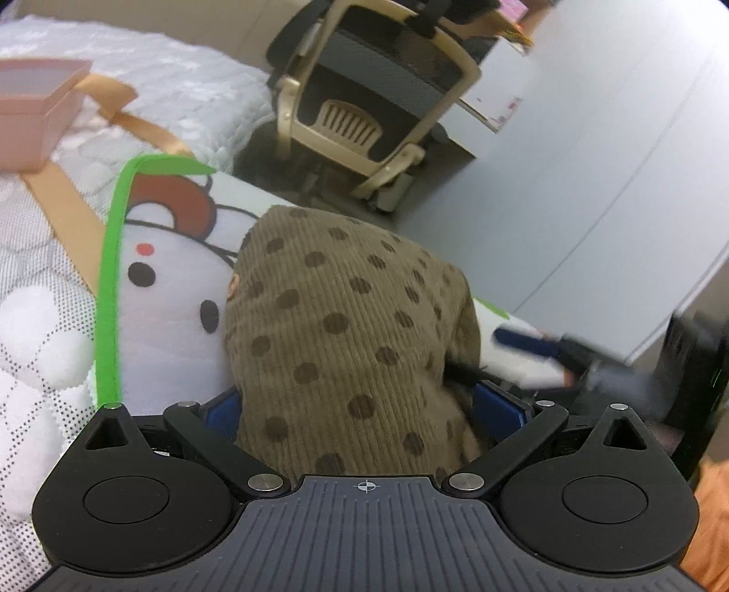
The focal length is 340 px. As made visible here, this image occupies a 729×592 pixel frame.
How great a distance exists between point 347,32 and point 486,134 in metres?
0.85

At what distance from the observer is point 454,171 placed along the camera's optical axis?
60.99 inches

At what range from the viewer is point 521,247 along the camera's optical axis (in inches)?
42.05

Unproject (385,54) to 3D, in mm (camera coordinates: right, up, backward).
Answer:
(56, 679, -761)

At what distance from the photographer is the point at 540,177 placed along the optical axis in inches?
41.49

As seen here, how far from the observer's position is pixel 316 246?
166 millimetres

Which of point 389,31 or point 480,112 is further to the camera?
point 480,112

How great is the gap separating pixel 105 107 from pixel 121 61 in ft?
1.29

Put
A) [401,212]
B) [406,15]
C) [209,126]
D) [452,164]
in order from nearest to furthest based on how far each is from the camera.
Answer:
1. [209,126]
2. [406,15]
3. [452,164]
4. [401,212]

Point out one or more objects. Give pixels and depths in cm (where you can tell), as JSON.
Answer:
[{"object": "pink box", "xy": [32, 119]}, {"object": "quilted white mattress", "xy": [182, 78], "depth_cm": 48.9}]

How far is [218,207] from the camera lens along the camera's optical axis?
0.23 m

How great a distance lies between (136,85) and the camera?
1.191ft

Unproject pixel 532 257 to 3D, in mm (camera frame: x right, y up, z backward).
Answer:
(546, 137, -1010)

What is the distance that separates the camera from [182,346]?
150mm

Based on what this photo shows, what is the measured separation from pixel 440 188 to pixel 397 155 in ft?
2.39

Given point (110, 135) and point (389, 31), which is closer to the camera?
point (110, 135)

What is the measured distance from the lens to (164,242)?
179 millimetres

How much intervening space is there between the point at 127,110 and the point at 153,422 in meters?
0.41
